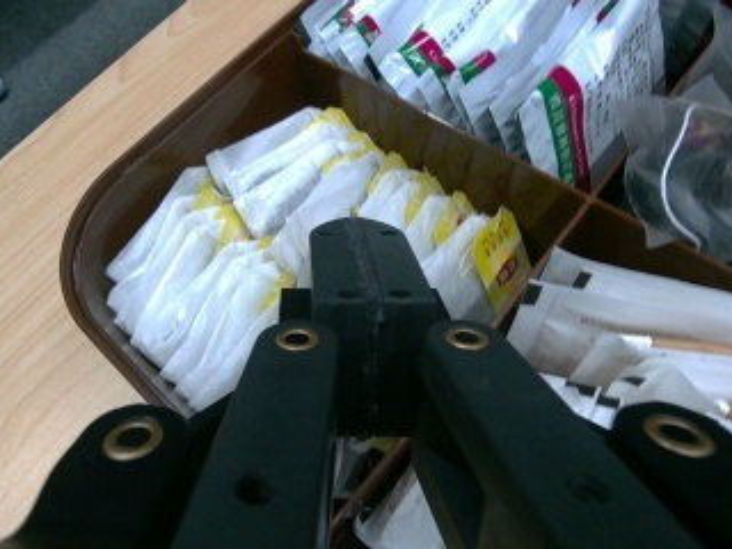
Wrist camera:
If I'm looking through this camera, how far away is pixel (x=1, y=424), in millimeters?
about 187 mm

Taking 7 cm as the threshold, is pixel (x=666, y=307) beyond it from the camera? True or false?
true

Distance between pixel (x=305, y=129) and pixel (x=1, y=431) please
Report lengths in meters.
about 0.173 m

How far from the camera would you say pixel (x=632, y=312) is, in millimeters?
about 138 mm

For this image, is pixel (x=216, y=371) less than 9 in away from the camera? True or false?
true

